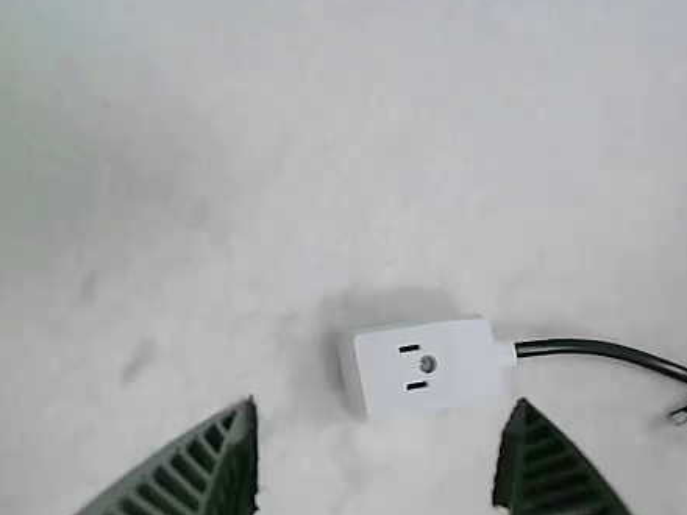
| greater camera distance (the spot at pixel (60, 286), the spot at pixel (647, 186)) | spot at pixel (647, 186) |
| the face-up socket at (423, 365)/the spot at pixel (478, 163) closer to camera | face-up socket at (423, 365) |
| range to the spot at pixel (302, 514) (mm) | 232 |
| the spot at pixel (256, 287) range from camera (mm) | 250 |
